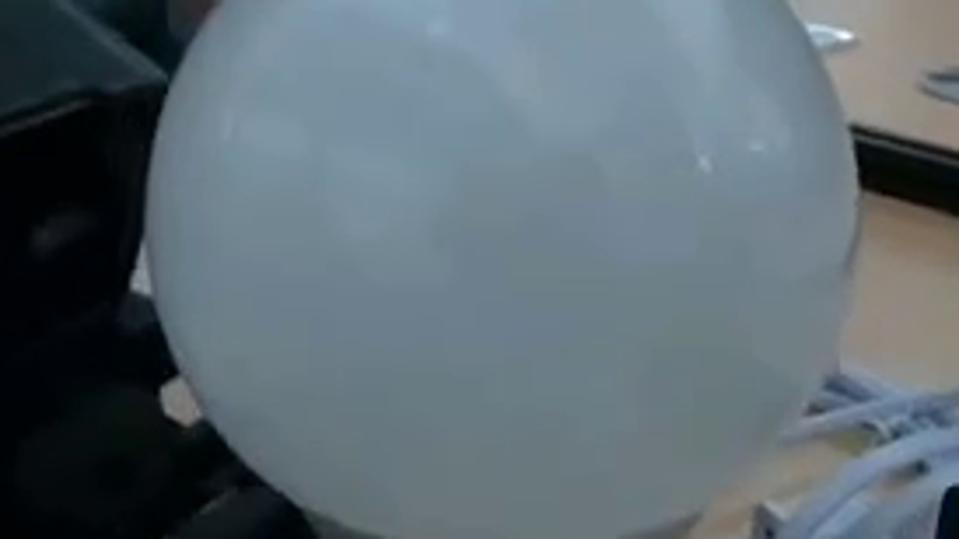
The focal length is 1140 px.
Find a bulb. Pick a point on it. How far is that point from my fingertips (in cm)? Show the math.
Where the fingertips would meet: pixel (624, 529), depth ~ 10.9 cm
Bulb: pixel (498, 190), depth ~ 7.5 cm
Forward = object depth - fingertip depth = 7.5 - 10.9 = -3.4 cm
Right of the fingertips ~ -1.2 cm
Down from the fingertips ~ -2.8 cm
Total distance = sqrt(forward**2 + right**2 + down**2) = sqrt((-3.4)**2 + (-1.2)**2 + (-2.8)**2) = 4.6 cm
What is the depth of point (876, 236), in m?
0.420
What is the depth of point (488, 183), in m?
0.075
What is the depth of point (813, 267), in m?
0.082
